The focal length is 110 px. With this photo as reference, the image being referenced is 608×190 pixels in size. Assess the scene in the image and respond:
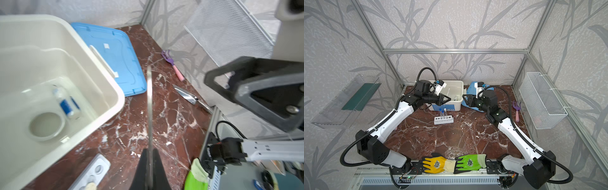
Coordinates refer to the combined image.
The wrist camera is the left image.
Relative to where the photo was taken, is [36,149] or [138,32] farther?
[138,32]

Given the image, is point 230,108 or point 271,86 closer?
point 271,86

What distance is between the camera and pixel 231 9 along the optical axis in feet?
1.46

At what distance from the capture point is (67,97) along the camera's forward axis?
0.30 meters

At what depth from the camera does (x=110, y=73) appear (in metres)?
0.26

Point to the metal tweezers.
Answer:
(149, 106)

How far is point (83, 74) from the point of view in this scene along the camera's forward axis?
26.8cm

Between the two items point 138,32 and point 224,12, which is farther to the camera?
point 138,32

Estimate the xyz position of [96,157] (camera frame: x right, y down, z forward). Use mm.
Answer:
(-150, 161, 293)

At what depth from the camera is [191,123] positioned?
1.778 ft

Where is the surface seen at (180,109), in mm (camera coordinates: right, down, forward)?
(150, 69, 547)

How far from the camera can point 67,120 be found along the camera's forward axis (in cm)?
29.6

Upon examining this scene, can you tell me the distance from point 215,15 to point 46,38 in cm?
61.9

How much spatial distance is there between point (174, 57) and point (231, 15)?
33.8cm

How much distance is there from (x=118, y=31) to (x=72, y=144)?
0.54 metres

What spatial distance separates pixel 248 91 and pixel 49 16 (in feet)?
1.16

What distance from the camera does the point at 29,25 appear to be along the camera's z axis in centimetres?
20.2

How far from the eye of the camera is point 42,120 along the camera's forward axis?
252mm
